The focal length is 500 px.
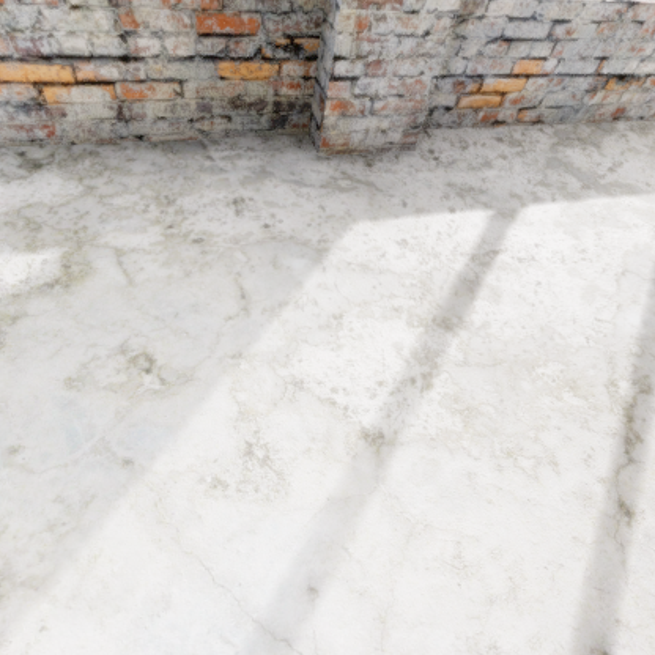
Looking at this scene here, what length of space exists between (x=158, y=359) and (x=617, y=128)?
140 inches

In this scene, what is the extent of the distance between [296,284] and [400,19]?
134 centimetres

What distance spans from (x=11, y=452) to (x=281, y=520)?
3.01ft

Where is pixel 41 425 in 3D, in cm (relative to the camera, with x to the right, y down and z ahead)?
(-98, 35, 169)

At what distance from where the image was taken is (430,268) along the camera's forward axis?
8.26 feet

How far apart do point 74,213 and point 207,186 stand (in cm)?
63

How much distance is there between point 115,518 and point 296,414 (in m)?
0.71

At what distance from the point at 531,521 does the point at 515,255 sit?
1435 millimetres

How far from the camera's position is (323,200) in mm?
2722

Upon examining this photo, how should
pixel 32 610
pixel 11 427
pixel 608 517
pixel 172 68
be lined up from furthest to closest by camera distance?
pixel 172 68
pixel 608 517
pixel 11 427
pixel 32 610

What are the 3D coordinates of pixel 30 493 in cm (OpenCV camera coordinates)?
(-94, 53, 154)

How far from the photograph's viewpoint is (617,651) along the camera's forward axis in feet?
4.89

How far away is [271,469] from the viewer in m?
1.71

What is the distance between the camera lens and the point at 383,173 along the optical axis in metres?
2.96

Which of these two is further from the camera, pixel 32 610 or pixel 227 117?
pixel 227 117

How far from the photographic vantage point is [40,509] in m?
1.51

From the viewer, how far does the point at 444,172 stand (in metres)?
3.06

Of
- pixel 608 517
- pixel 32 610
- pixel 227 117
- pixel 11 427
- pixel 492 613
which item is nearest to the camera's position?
pixel 32 610

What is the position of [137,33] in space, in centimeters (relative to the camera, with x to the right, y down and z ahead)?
(-84, -128, 244)

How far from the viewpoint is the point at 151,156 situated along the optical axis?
108 inches

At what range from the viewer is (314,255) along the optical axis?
96.3 inches

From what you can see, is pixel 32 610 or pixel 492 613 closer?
pixel 32 610
